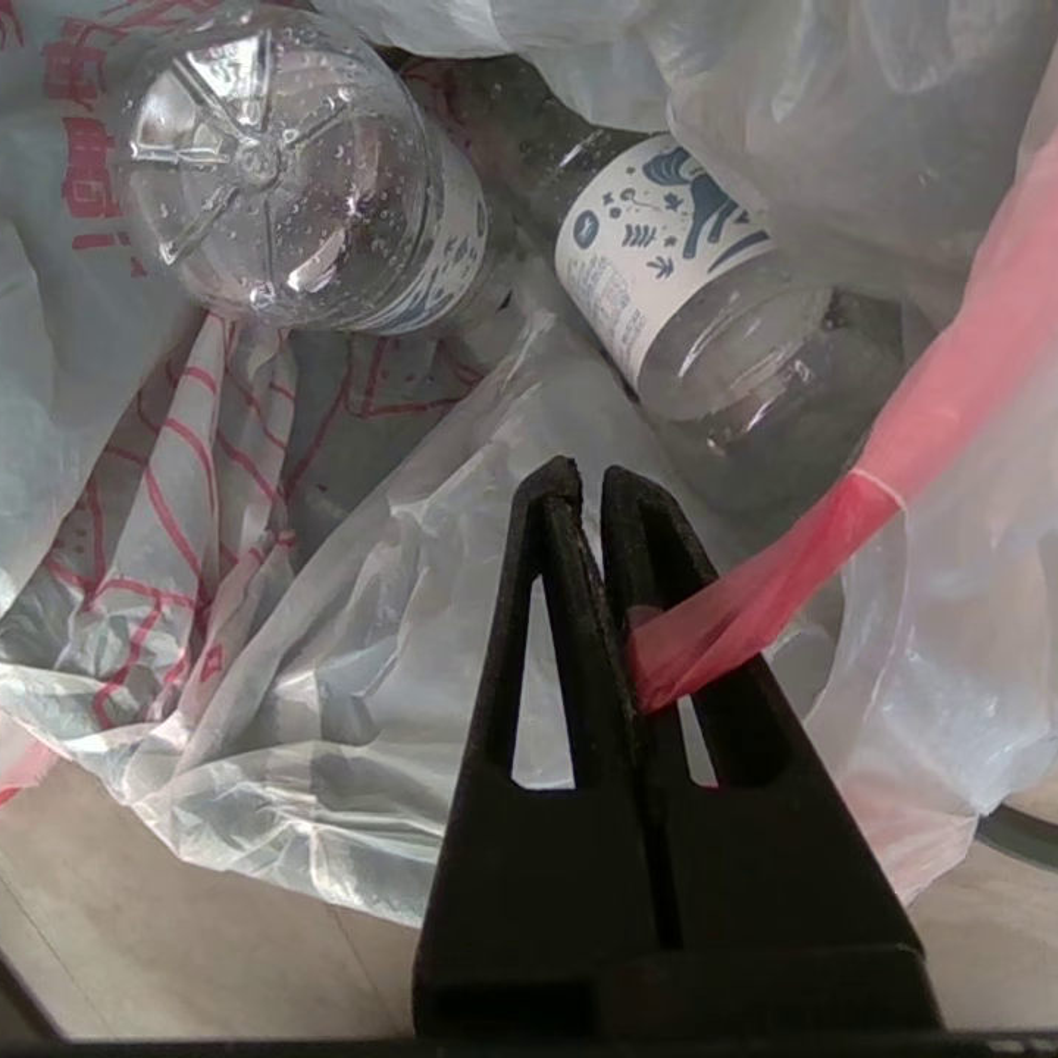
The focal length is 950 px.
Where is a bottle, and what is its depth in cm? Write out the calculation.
Position in the image: (300, 188)
Edges: (190, 293), (413, 102)
Span in the image = sqrt((413 - 190)^2 + (293 - 102)^2) = 294 px
Real span ≈ 6.3 cm
Distance = focal length * real span / span in the image = 950 * 6.3 / 294 = 20.4 cm
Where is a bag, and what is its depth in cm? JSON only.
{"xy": [188, 497], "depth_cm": 21.9}
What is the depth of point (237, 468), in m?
0.23
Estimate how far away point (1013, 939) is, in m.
0.52
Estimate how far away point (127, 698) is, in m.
0.21
